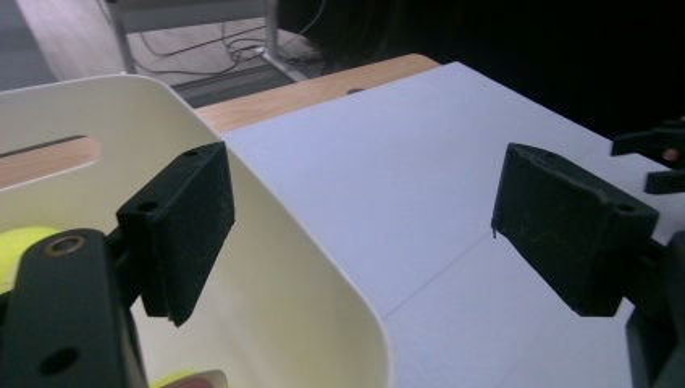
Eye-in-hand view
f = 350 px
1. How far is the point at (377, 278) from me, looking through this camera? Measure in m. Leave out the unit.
0.317
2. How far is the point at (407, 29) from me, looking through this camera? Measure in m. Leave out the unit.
1.546
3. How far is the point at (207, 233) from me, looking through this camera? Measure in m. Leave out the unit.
0.087
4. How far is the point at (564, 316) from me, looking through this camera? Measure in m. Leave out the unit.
0.316
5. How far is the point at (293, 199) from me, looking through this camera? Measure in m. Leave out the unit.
0.373
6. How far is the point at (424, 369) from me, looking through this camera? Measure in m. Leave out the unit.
0.263
